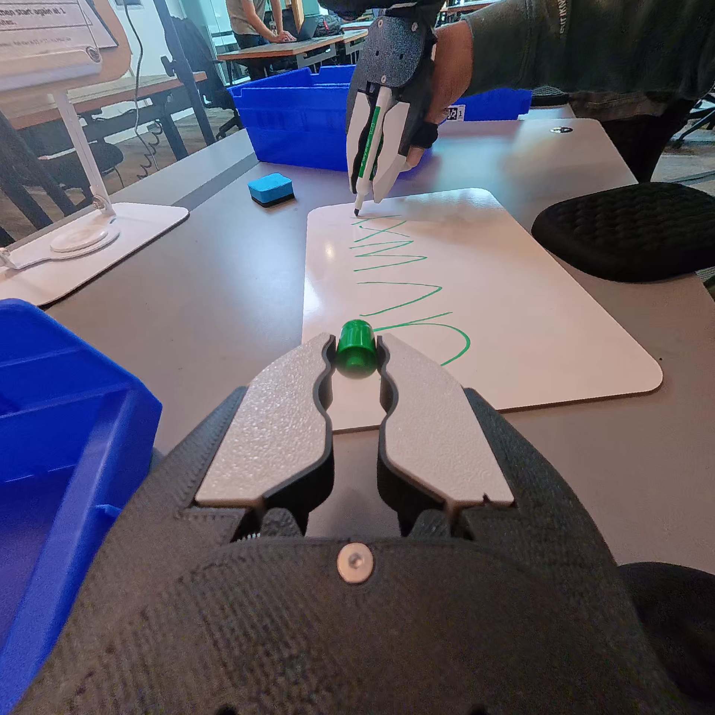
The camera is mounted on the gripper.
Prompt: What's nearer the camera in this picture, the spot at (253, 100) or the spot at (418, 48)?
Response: the spot at (418, 48)

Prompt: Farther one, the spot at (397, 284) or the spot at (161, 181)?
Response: the spot at (161, 181)

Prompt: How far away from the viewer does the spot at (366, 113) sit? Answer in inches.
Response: 12.4 inches

